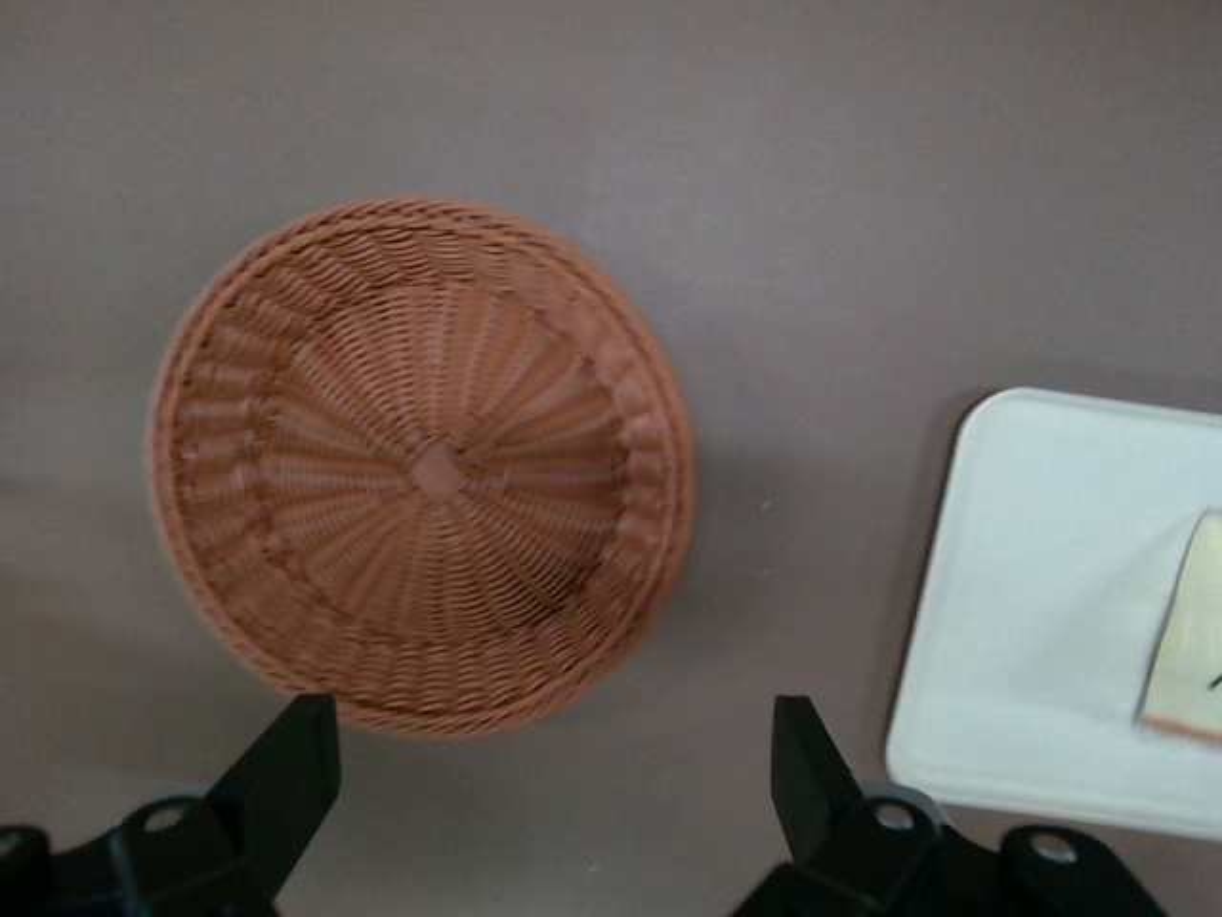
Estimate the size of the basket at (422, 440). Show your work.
True span: about 29.1 cm
Opposite edges: (149, 467), (692, 467)
Span in pixels = 692 - 149 = 543 px
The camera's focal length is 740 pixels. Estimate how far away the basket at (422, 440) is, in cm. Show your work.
Distance from the camera = focal length * true span / span in pixels = 740 * 29.1 / 543 = 39.7 cm
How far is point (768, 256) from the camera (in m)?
0.421
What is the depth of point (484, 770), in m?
0.486
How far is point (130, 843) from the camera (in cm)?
9.9
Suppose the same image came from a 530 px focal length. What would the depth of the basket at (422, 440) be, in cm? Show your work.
Distance from the camera = focal length * true span / span in pixels = 530 * 29.1 / 543 = 28.4 cm
